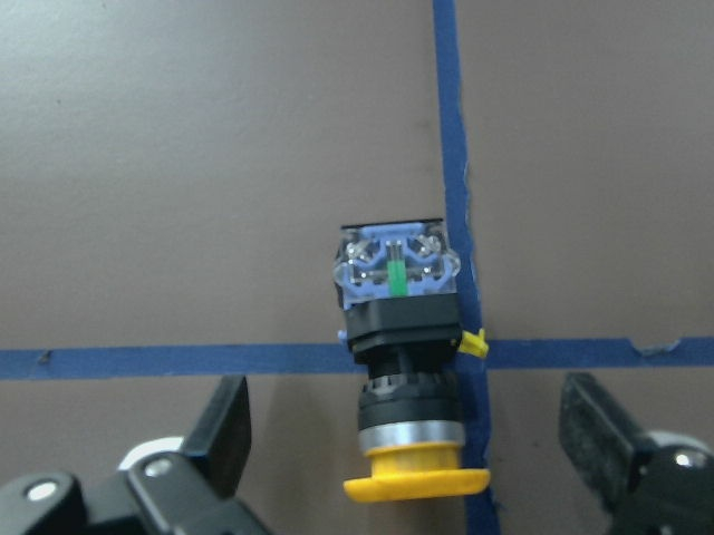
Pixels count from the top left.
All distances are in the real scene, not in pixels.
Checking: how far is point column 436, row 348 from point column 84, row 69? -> 18.3 cm
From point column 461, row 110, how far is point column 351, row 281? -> 9.6 cm
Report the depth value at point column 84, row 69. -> 21.3 cm
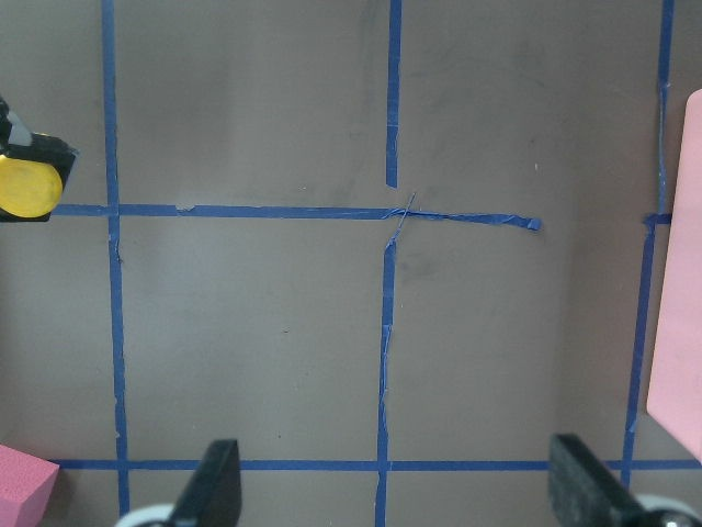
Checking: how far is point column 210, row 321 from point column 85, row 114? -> 20.6 cm
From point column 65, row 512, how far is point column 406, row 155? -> 46.1 cm
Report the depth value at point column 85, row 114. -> 43.2 cm
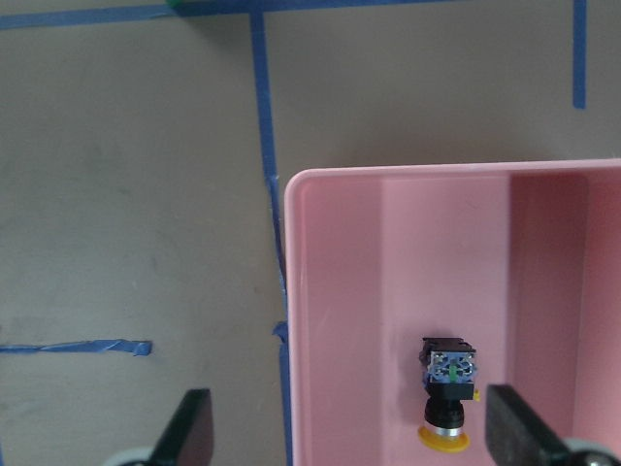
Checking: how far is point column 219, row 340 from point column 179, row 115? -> 17.1 cm
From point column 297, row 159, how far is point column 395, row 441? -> 23.7 cm
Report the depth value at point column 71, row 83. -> 31.9 cm
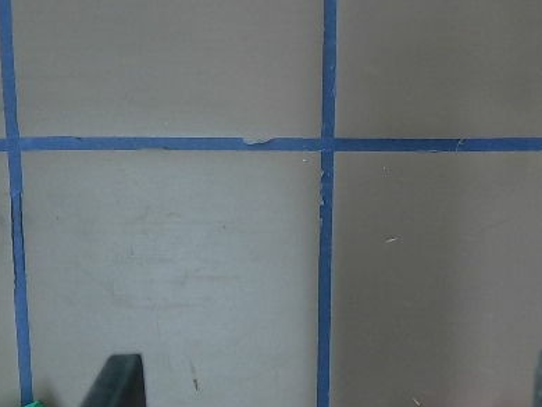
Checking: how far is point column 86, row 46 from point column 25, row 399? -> 28.4 cm
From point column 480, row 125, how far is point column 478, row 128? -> 0.2 cm
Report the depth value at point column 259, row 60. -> 48.0 cm
